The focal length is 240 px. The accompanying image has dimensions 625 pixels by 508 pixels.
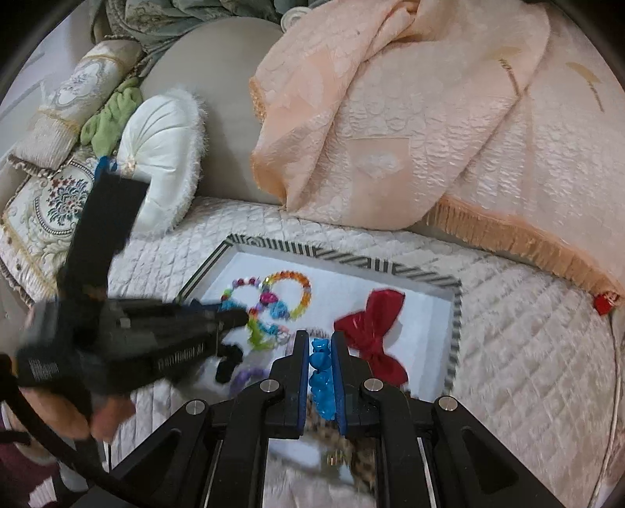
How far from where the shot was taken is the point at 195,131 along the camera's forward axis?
1.269 ft

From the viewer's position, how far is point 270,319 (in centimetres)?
27.8

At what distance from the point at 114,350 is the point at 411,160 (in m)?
0.322

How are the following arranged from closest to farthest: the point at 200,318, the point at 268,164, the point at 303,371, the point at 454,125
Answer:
the point at 303,371
the point at 200,318
the point at 454,125
the point at 268,164

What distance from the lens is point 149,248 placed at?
0.459 meters

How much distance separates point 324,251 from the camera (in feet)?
0.964

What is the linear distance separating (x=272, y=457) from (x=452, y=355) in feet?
0.627

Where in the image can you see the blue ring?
(321, 375)

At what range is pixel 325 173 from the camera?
351mm

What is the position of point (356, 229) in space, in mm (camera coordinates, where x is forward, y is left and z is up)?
(370, -67, 76)

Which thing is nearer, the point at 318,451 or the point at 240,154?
the point at 318,451

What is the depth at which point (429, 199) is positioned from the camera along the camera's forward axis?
0.266 metres

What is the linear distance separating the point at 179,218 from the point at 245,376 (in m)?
0.397

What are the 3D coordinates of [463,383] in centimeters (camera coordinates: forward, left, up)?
(18.9, -14.7, -10.5)

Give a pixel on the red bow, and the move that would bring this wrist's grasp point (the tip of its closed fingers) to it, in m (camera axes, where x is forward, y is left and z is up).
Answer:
(371, 328), offset (0.096, -0.054, -0.013)

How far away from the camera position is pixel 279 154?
0.337m

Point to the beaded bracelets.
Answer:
[274, 301]

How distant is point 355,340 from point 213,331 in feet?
0.459

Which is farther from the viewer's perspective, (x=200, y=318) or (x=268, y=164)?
(x=268, y=164)

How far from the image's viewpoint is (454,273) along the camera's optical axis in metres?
0.279
